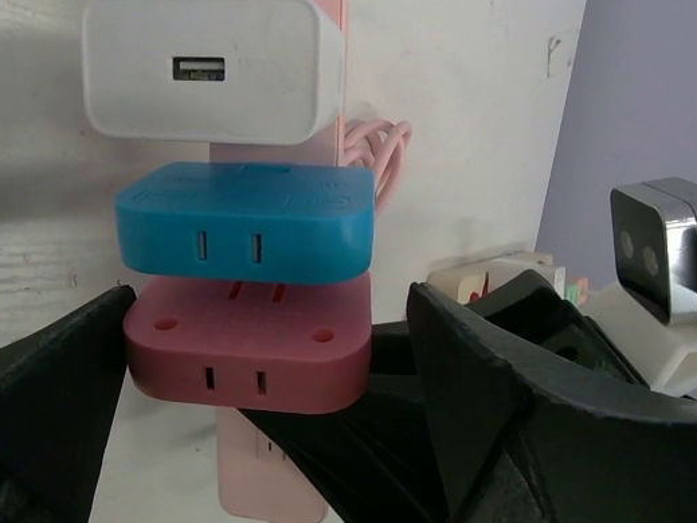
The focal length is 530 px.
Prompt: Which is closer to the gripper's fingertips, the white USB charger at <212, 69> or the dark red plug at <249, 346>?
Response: the dark red plug

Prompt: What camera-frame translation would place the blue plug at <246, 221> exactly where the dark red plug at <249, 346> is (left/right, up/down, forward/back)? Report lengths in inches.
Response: 0.0 inches to the right, 1.1 inches down and 0.2 inches forward

